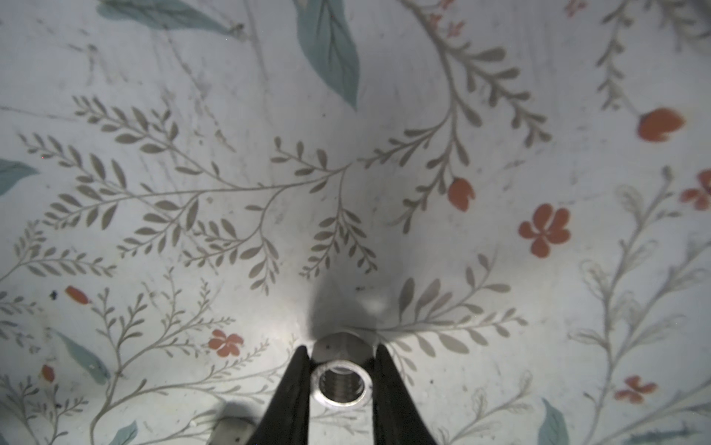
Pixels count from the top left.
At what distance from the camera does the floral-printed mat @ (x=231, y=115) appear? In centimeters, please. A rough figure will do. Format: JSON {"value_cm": 8}
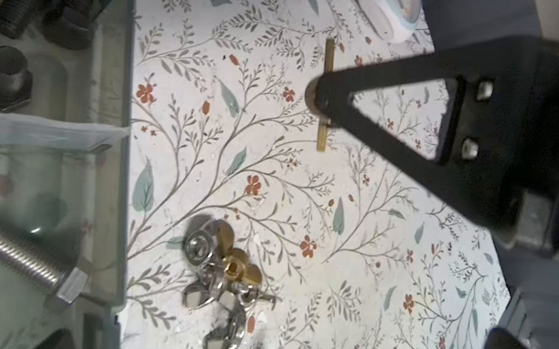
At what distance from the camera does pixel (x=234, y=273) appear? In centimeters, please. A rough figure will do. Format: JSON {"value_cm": 30}
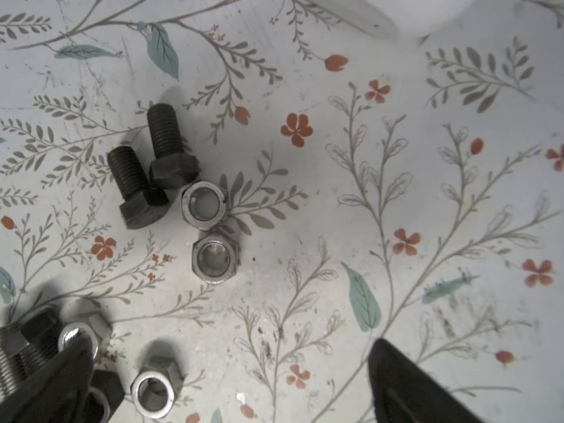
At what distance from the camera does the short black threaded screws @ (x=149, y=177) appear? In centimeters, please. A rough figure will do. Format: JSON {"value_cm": 14}
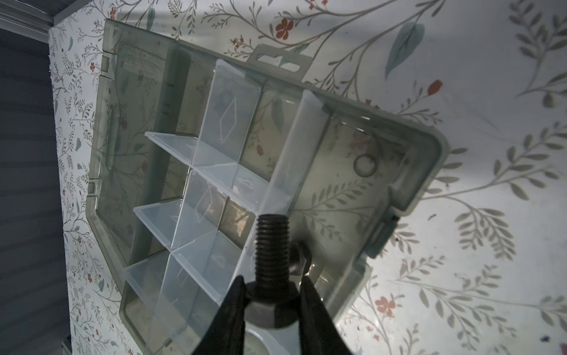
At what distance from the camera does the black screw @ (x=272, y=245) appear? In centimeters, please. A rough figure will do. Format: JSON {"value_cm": 9}
